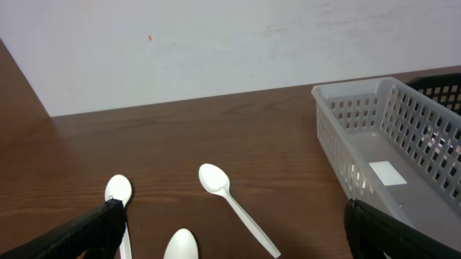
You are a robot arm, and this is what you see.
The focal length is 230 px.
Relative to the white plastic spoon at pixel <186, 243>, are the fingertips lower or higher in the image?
higher
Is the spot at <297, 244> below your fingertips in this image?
yes
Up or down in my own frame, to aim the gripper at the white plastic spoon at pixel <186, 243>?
down
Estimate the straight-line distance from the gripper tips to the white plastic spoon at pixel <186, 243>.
19.4 centimeters
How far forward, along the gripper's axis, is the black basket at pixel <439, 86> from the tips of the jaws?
26.9 centimeters
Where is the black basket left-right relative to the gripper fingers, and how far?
31.1 centimeters right
